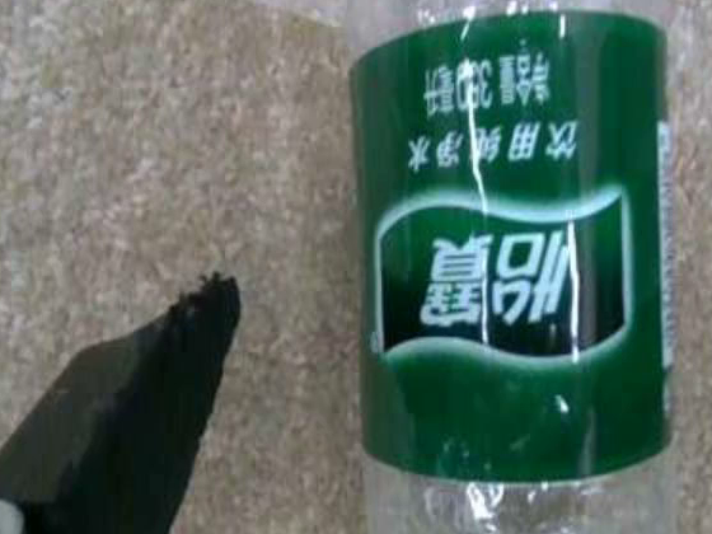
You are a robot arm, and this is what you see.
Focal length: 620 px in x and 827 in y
- Is it the surface at column 57, row 244 or the bottle at column 516, row 262 that's closer to the camera? Reply in plain English.
- The bottle at column 516, row 262 is the nearer one.
- Give me the depth of the surface at column 299, row 254. Roughly is fine. Reply in plain English.
- About 0.16 metres.
- Depth difference? the surface at column 273, row 256 vs. the surface at column 518, row 218. Roughly is fine. Reply in plain English.
- My estimate is 0.06 metres.
- How far away does the surface at column 599, row 103 sit from the point where this was shot? Roughly is fine. Reply in plain English.
- Looks like 0.09 metres.
- Please report the distance between the lens and the surface at column 350, row 490. Roughly is fine. Reply in plain English.
- Depth: 0.15 metres.
- What's the camera depth reading for the surface at column 75, row 9? Roughly is fine. Reply in plain English.
- Looks like 0.16 metres.
- Please estimate how far the surface at column 350, row 490 lies from the bottle at column 516, row 262. Roughly is fine. Reply in plain English.
- About 0.07 metres.
- What is the Euclidean distance between the surface at column 299, row 254 and the surface at column 57, row 244? Roughly is fine. Reply in plain English.
- Roughly 0.06 metres in a straight line.
